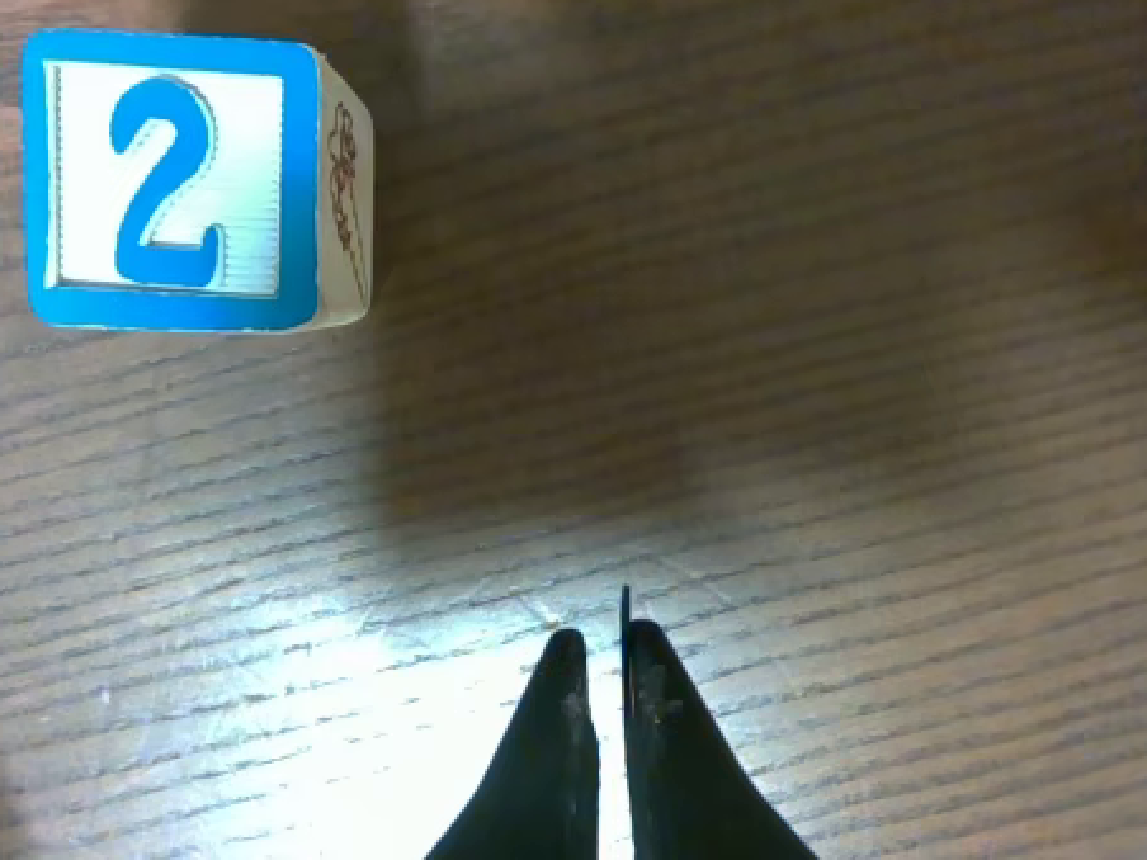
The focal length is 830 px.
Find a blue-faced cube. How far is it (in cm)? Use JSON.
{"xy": [199, 133], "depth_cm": 8.3}
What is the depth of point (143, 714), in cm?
12.0
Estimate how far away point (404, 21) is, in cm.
11.2
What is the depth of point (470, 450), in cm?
11.9
